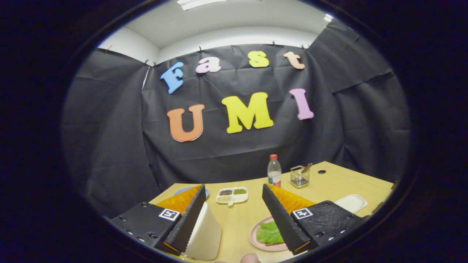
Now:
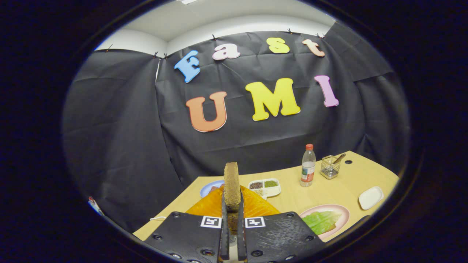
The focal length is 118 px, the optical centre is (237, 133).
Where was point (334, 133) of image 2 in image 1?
[310, 144]
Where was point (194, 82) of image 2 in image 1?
[176, 93]
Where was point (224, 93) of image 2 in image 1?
[202, 106]
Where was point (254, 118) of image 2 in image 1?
[228, 131]
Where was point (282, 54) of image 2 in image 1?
[260, 68]
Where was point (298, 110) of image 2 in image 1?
[271, 123]
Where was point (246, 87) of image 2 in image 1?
[222, 101]
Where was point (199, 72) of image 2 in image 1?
[181, 84]
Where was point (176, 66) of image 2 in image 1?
[162, 76]
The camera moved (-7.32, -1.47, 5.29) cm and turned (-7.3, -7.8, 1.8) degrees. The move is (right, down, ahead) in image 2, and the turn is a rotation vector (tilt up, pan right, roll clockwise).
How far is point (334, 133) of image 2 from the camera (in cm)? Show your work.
Match in image 1: (310, 144)
Lens distortion: too large to triangulate
Depth by eye ≈ 72.8 cm
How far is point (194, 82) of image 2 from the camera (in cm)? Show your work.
Match in image 1: (176, 93)
Lens distortion: too large to triangulate
Depth by eye ≈ 81.8 cm
